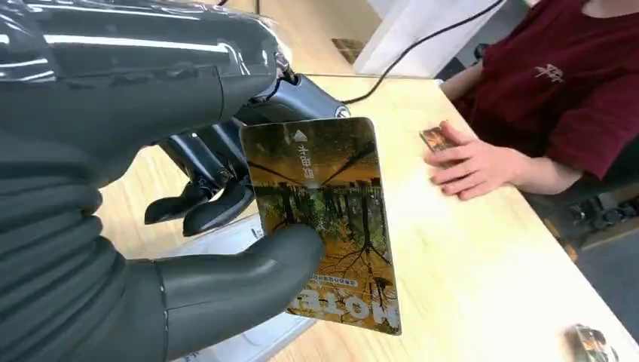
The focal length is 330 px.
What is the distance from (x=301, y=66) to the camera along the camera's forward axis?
1.196 feet

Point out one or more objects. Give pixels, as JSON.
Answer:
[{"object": "card", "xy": [325, 219]}]
